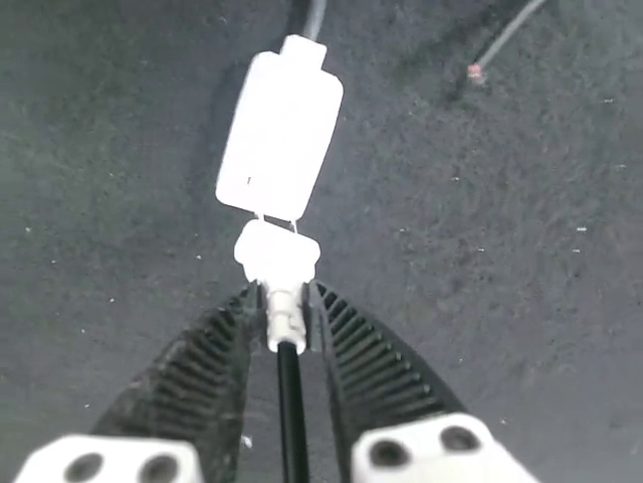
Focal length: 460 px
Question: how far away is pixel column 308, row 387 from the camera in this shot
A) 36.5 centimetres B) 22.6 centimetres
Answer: B

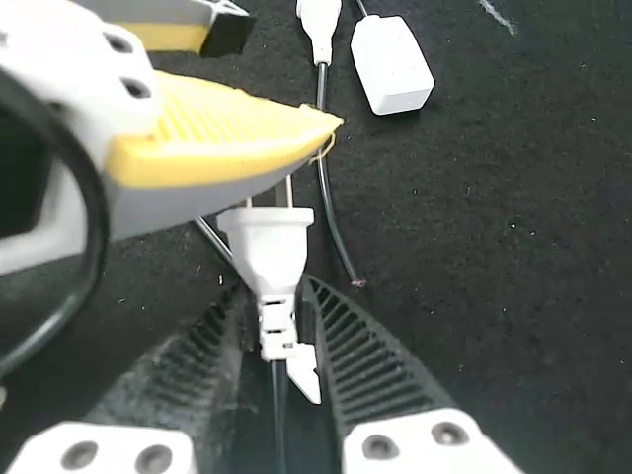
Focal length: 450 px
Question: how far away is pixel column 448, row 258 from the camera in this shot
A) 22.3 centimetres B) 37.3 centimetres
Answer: A

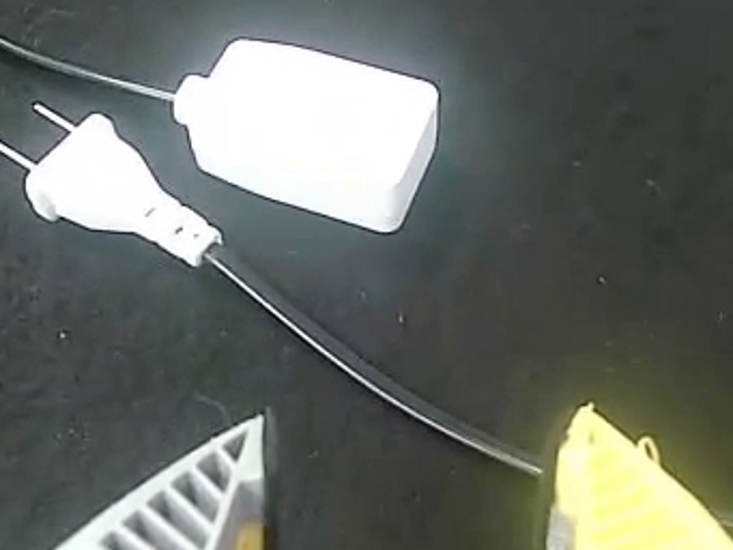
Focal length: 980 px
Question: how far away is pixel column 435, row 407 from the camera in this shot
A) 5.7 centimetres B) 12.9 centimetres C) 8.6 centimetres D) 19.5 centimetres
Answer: D

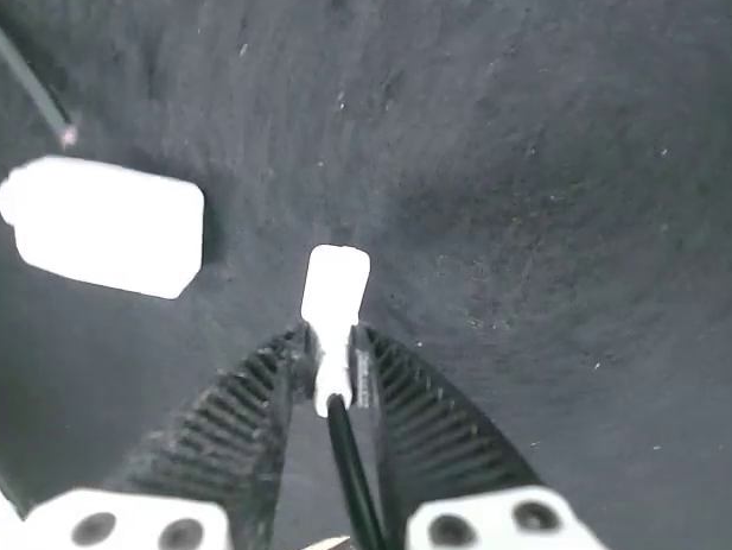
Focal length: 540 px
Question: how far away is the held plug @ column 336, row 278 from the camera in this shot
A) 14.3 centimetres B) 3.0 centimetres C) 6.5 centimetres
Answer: A

